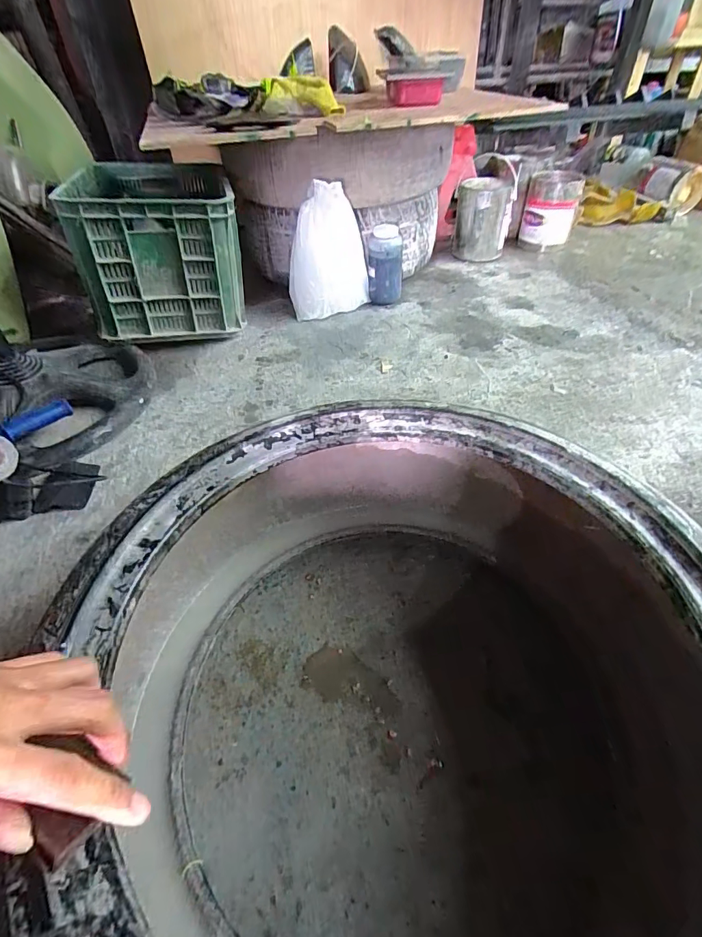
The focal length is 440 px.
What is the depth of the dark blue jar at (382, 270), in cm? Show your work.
Edges: (384, 223), (384, 306)
Real size: about 23.1 cm
Apparent size = 306 - 223 = 83 px
Depth = focal length * real size / apparent size = 440 * 23.1 / 83 = 122.5 cm
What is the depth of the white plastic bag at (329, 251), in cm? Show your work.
Edges: (319, 180), (328, 318)
Real size: about 35.7 cm
Apparent size = sqrt((328 - 319)^2 + (318 - 180)^2) = 138 px
Depth = focal length * real size / apparent size = 440 * 35.7 / 138 = 113.8 cm
